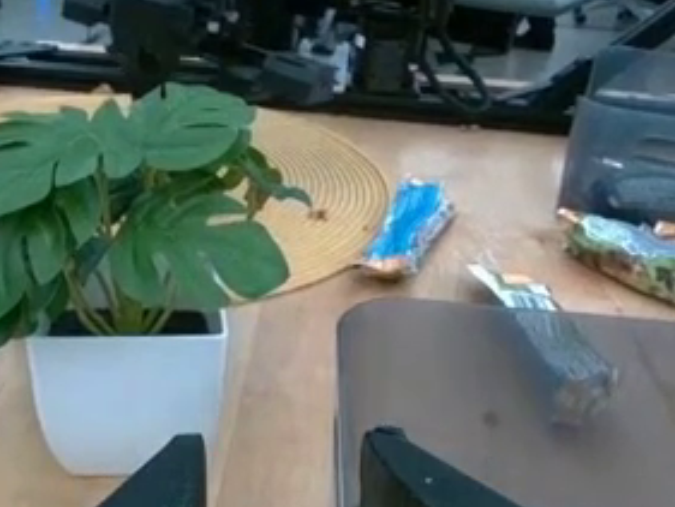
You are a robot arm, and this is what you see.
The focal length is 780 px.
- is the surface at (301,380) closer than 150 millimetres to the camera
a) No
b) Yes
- a
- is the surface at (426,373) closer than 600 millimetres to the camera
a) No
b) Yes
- b
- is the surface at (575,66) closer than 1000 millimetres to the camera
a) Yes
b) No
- a
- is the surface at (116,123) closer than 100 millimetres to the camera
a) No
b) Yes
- a
